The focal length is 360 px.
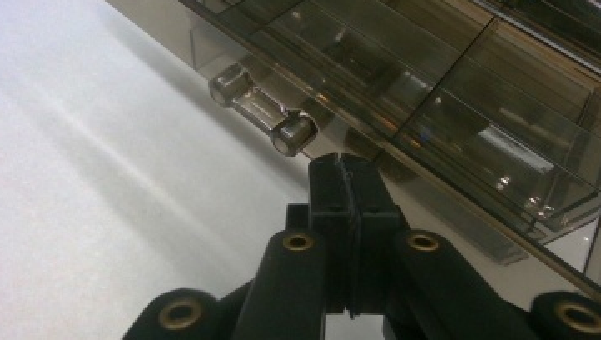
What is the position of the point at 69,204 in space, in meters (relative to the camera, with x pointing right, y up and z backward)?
(-0.105, -0.015, -0.164)

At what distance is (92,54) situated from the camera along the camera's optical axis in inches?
8.34

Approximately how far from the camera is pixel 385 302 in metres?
0.079

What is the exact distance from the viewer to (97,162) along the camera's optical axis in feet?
0.581

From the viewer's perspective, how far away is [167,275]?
0.156 metres

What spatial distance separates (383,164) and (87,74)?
187 mm

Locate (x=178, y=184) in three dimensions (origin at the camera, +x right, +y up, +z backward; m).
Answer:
(-0.060, -0.007, -0.179)

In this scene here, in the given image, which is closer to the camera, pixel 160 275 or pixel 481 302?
pixel 481 302

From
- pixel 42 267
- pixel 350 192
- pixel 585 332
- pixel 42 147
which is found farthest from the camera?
pixel 42 147

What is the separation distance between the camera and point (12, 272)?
5.74 inches

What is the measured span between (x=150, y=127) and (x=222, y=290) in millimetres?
95

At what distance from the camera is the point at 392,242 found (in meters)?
0.072

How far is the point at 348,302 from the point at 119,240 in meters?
0.120

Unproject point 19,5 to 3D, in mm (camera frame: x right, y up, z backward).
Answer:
(-173, 101, -220)

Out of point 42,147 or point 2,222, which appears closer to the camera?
point 2,222

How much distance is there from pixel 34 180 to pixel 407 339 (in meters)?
0.176

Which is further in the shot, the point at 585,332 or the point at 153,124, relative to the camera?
the point at 153,124

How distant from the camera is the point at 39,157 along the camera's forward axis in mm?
173

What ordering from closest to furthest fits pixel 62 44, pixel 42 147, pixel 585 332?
pixel 585 332, pixel 42 147, pixel 62 44

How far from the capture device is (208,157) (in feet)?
0.623

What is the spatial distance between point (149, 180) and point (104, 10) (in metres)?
0.132

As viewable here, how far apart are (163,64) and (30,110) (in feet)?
0.240

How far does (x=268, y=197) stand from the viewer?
7.26 inches
